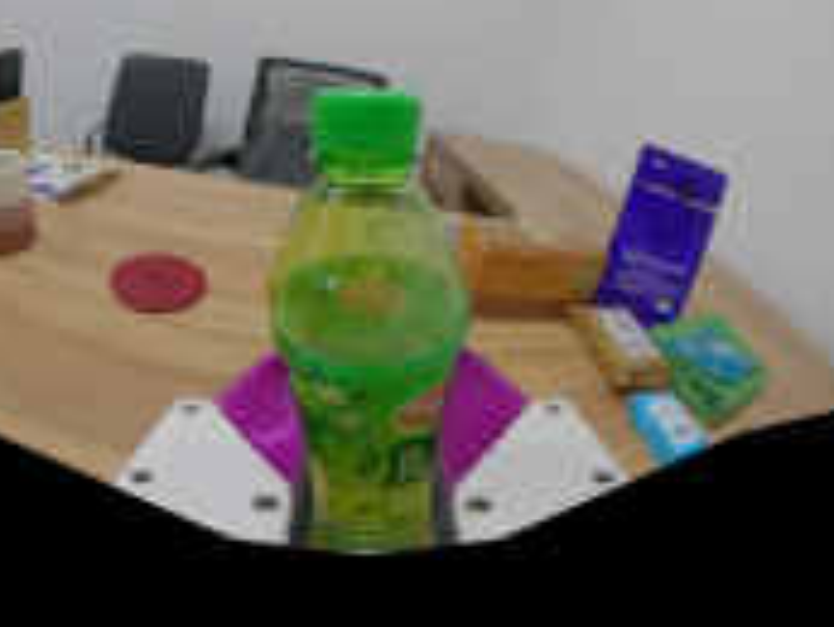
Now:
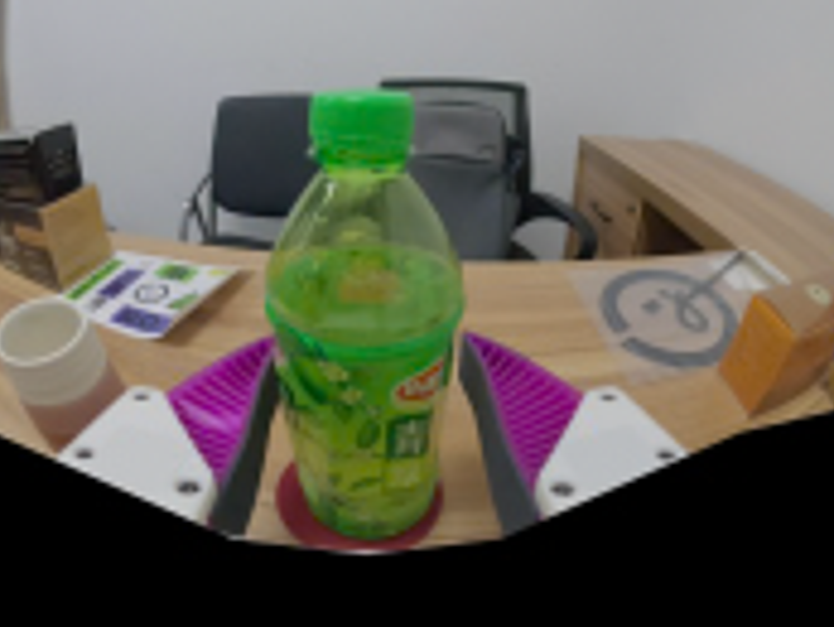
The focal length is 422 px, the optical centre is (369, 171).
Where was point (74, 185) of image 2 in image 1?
[14, 95]
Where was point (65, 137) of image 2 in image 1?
[15, 58]
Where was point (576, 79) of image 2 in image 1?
[443, 82]
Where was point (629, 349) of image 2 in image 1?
hidden
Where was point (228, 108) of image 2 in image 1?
[131, 64]
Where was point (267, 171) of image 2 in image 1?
[154, 123]
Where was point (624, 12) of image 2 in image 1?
[502, 29]
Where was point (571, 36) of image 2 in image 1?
[445, 43]
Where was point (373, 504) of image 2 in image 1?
moved
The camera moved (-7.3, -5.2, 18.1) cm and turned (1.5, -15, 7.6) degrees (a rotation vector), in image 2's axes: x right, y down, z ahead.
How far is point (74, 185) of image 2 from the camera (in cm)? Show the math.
Match in image 1: (14, 95)
Lens distortion: too large to triangulate
Depth ≈ 37.2 cm
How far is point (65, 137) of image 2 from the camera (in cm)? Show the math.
Match in image 1: (15, 58)
Lens distortion: too large to triangulate
Depth ≈ 35.4 cm
